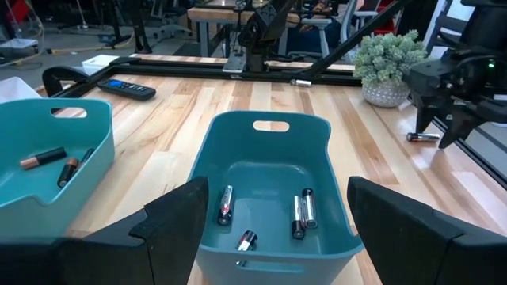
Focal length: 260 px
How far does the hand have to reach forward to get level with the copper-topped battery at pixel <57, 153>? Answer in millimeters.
229 millimeters forward.

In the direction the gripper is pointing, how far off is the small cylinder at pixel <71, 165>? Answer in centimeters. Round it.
The small cylinder at pixel <71, 165> is 20 centimeters ahead.

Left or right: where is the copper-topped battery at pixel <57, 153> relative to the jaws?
That's left.

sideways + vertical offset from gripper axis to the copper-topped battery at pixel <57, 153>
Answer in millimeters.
Aligning the claw with the copper-topped battery at pixel <57, 153> in the end effector's frame takes 286 millimeters left and 76 millimeters down.

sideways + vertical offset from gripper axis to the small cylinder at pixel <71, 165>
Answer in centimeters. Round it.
To center the small cylinder at pixel <71, 165> on the tool axis, the gripper moves 25 centimeters left and 8 centimeters down.

